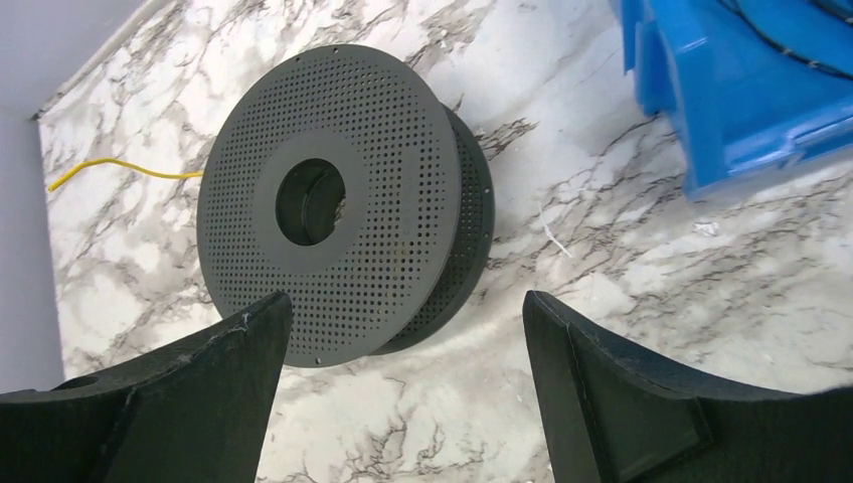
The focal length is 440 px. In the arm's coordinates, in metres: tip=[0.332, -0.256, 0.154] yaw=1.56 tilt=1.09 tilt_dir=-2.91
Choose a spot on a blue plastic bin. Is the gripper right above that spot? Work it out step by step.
Blue plastic bin: pixel (759, 111)
Going straight down, the gripper lands at: (507, 309)
Gap right in the image ≈ 0.140 m
Gap up in the image ≈ 0.101 m
Image right, in the arm's axes = (cos(yaw), sin(yaw)) = (cos(1.56), sin(1.56)) = (0.011, 1.000)
Image up, in the arm's axes = (-sin(yaw), cos(yaw)) = (-1.000, 0.011)
Move = gap right × image right + gap up × image up = 0.140 × (0.011, 1.000) + 0.101 × (-1.000, 0.011) = (-0.099, 0.141) m
New position = tip + move = (0.332, -0.256) + (-0.099, 0.141) = (0.233, -0.115) m
Length of the move = √((-0.099)² + 0.141²) = 0.172 m
Lined up (within 0.02 m)? 0.172 ≥ 0.02, so no
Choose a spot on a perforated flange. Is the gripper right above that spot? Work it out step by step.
Perforated flange: pixel (336, 131)
Going straight down, the gripper lands at: (507, 309)
Gap right in the image ≈ -0.084 m
Gap up in the image ≈ 0.106 m
Image right, in the arm's axes = (cos(yaw), sin(yaw)) = (cos(1.56), sin(1.56)) = (0.011, 1.000)
Image up, in the arm's axes = (-sin(yaw), cos(yaw)) = (-1.000, 0.011)
Move = gap right × image right + gap up × image up = -0.084 × (0.011, 1.000) + 0.106 × (-1.000, 0.011) = (-0.107, -0.083) m
New position = tip + move = (0.332, -0.256) + (-0.107, -0.083) = (0.225, -0.339) m
Length of the move = √((-0.107)² + (-0.083)²) = 0.135 m
Lined up (within 0.02 m)? 0.135 ≥ 0.02, so no
